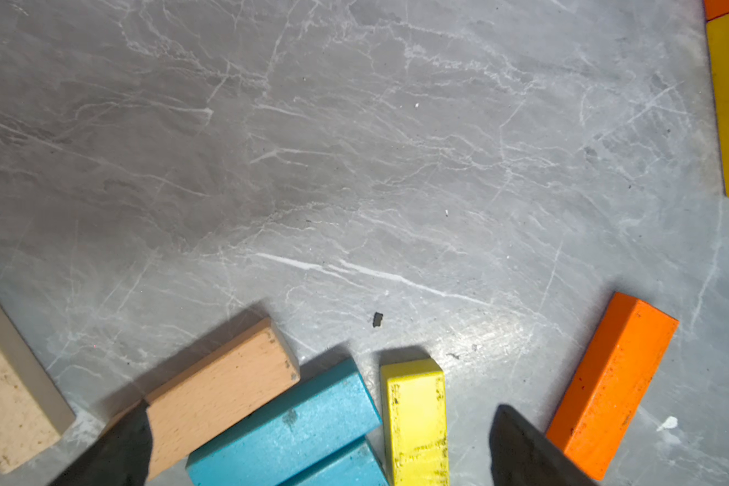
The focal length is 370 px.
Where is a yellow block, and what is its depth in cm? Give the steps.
Pixel: (414, 382)
Edge pixels: (387, 459), (447, 455)
Size in pixels = √((447 - 387)² + (459 - 455)²) = 60 px
Physical size ≈ 3.1 cm
Distance from the camera = focal length · physical size / size in pixels = 370 · 3.1 / 60 = 19.1 cm
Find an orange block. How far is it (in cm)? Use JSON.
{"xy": [635, 331], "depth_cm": 19.1}
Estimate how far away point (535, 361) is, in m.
0.202
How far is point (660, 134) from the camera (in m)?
0.199
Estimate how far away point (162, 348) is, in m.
0.178
